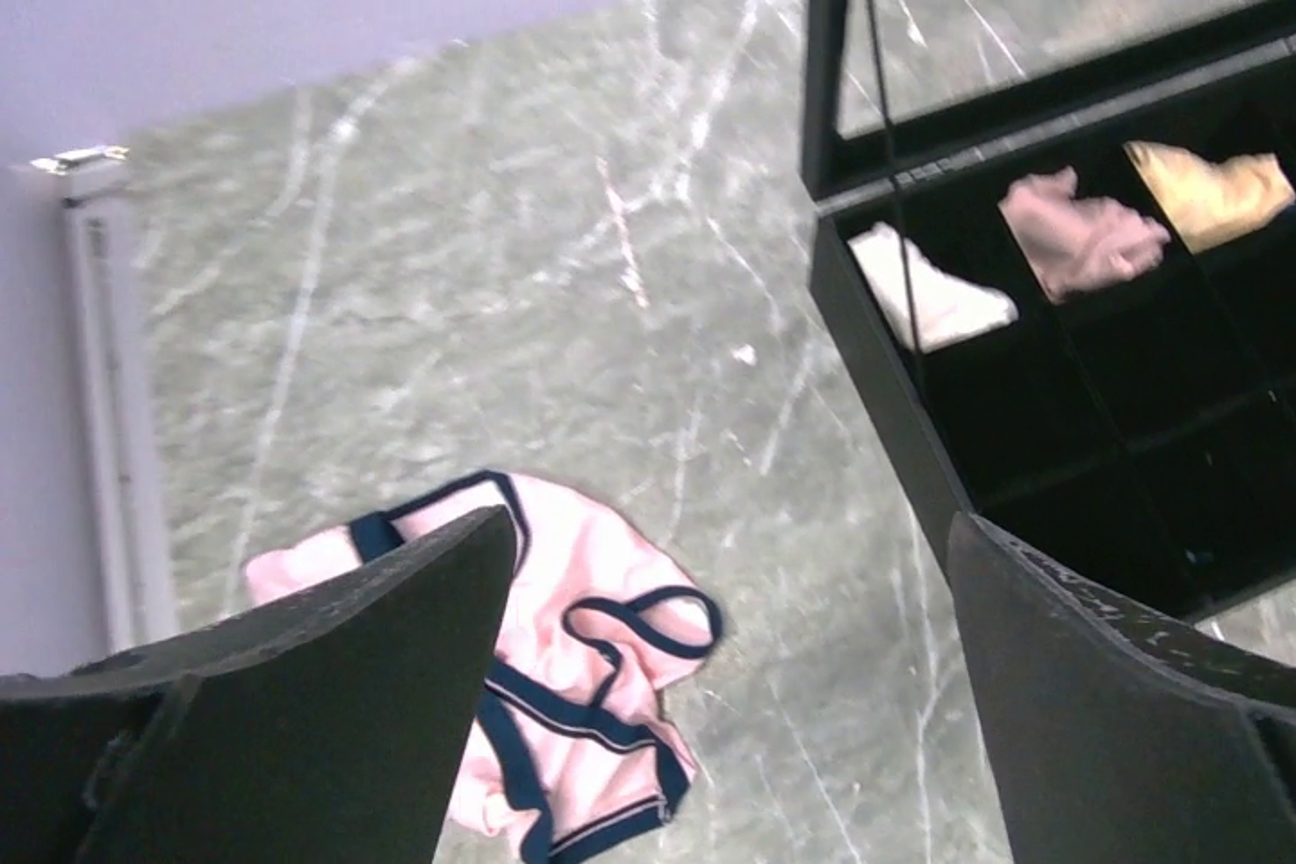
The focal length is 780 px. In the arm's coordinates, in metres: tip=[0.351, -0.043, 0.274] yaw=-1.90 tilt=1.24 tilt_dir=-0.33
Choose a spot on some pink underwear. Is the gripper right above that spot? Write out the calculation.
Pink underwear: pixel (1089, 242)
Going straight down, the gripper lands at: (752, 649)
Error right in the picture ≈ 0.175 m
Error up in the picture ≈ 0.202 m
Picture right, in the arm's axes = (cos(yaw), sin(yaw)) = (cos(-1.90), sin(-1.90)) = (-0.323, -0.946)
Picture up, in the arm's axes = (-sin(yaw), cos(yaw)) = (0.946, -0.323)
Move = error right · picture right + error up · picture up = 0.175 · (-0.323, -0.946) + 0.202 · (0.946, -0.323) = (0.135, -0.231) m
Target = tip + move = (0.351, -0.043) + (0.135, -0.231) = (0.486, -0.274) m
Distance to move = √(0.135² + (-0.231)²) = 0.268 m
Lined up (within 0.02 m)? 0.268 ≥ 0.02, so no
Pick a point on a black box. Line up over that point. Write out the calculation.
Black box: pixel (1215, 422)
Going straight down, the gripper lands at: (752, 649)
Error right in the picture ≈ 0.229 m
Error up in the picture ≈ 0.106 m
Picture right, in the arm's axes = (cos(yaw), sin(yaw)) = (cos(-1.90), sin(-1.90)) = (-0.323, -0.946)
Picture up, in the arm's axes = (-sin(yaw), cos(yaw)) = (0.946, -0.323)
Move = error right · picture right + error up · picture up = 0.229 · (-0.323, -0.946) + 0.106 · (0.946, -0.323) = (0.026, -0.251) m
Target = tip + move = (0.351, -0.043) + (0.026, -0.251) = (0.377, -0.294) m
Distance to move = √(0.026² + (-0.251)²) = 0.252 m
Lined up to begin with (within 0.02 m)? 0.252 ≥ 0.02, so no
